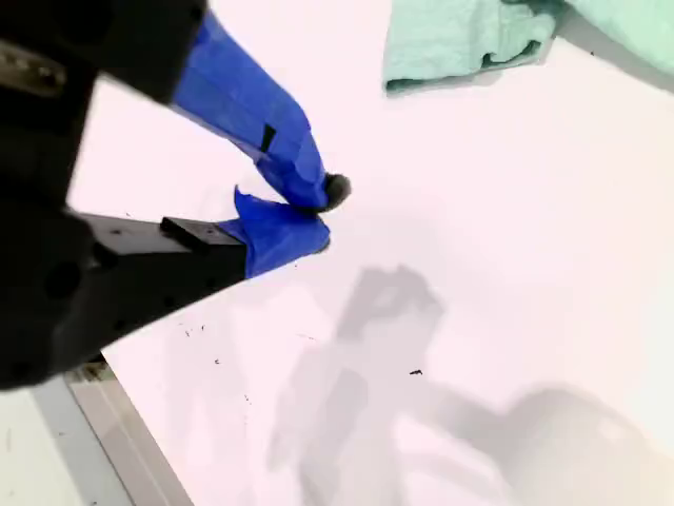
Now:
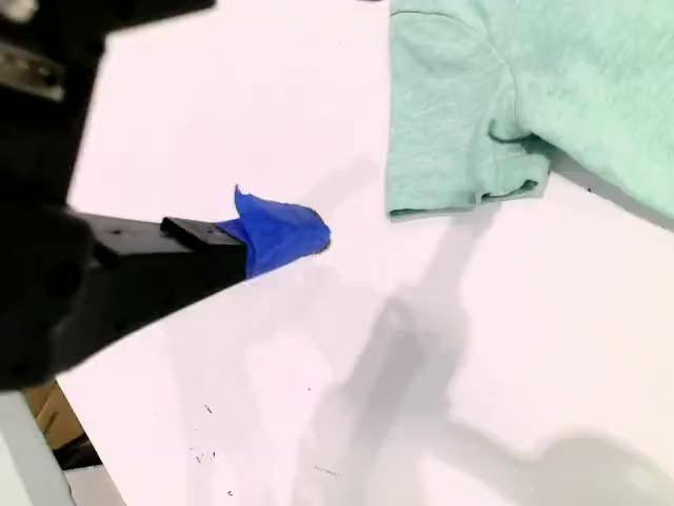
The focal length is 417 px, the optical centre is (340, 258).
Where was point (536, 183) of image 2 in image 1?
[539, 45]
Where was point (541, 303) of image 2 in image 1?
[531, 171]
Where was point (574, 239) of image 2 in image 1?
[572, 105]
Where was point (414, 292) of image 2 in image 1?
[405, 169]
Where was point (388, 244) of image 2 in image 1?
[384, 123]
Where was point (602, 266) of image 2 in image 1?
[597, 130]
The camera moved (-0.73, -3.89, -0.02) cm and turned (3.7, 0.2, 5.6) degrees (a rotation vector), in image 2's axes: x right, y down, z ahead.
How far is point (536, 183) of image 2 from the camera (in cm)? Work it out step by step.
In image 1: (539, 45)
Lens distortion: small
With the camera's turn undone = (539, 45) rotated by (-3.7, -0.2, -5.6) degrees = (511, 61)
Parallax in y = 61 − 183 = -122 px
Pixels from centre = 61 − 258 = -197 px
Depth = (focal length × move down − pixels from centre × move ahead) / parallax = (417 × (-3.89) − (-197) × (-0.02)) / (-122) = (-1622.13 − 3.94) / (-122) = -1626.07 / (-122) = 13.3 cm
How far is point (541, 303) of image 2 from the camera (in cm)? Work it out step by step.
In image 1: (531, 171)
Lens distortion: small
With the camera's turn undone = (531, 171) rotated by (-3.7, -0.2, -5.6) degrees = (519, 181)
Parallax in y = 181 − 303 = -122 px
Pixels from centre = 181 − 258 = -77 px
Depth = (focal length × move down − pixels from centre × move ahead) / parallax = (417 × (-3.89) − (-77) × (-0.02)) / (-122) = (-1622.13 − 1.54) / (-122) = -1623.67 / (-122) = 13.3 cm
